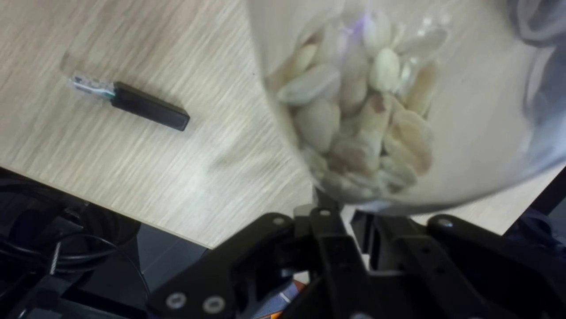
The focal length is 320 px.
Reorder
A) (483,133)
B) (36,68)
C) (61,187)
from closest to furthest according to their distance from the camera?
(36,68), (61,187), (483,133)

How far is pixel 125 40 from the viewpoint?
16.5cm

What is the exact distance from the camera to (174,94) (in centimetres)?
18.5

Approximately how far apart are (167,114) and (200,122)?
0.082ft

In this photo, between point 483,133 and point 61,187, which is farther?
point 483,133

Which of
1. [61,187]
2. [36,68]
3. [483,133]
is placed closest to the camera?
[36,68]

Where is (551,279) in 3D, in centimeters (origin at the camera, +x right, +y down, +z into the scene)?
(7.6, 3.3, 9.2)

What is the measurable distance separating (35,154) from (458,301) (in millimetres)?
195

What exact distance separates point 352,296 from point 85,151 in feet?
0.54

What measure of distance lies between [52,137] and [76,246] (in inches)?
4.67

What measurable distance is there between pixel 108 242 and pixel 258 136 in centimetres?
15.4

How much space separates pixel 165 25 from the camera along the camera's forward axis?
0.17 metres

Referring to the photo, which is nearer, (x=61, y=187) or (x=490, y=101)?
(x=61, y=187)

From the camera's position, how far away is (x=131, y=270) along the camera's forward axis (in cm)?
27.6

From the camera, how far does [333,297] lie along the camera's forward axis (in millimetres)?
75

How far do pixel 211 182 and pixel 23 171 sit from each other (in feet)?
0.33

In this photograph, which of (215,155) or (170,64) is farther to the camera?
(215,155)

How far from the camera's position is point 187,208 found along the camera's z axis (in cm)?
21.6

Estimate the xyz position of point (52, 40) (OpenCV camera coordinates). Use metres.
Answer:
(-0.107, -0.057, 0.152)

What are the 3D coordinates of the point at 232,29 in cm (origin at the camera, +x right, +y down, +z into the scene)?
(-2.9, -7.5, 18.5)

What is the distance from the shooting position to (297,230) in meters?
0.12

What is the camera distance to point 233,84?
19.8 centimetres

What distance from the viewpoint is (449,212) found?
361mm
